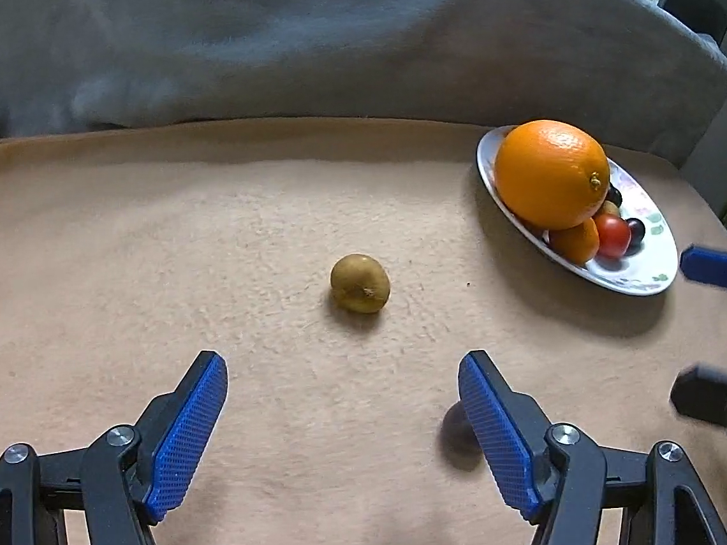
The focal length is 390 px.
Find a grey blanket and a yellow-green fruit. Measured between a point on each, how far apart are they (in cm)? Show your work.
Grey blanket: pixel (122, 4), depth ≈ 17.6 cm
Yellow-green fruit: pixel (359, 282), depth ≈ 17.6 cm
Offset in the image plane ≈ 22.0 cm
Depth offset = 17.6 - 17.6 = 0.0 cm
Straight-line distance = sqrt(offset in the image plane^2 + depth offset^2) = sqrt(22.0^2 + 0.0^2) = 22.0 cm
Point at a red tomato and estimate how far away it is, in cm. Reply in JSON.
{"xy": [614, 234], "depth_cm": 22.5}
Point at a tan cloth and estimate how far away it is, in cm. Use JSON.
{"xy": [72, 271], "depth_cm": 17.6}
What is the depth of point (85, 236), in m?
0.192
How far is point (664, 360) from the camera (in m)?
0.187
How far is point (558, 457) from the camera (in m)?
0.067
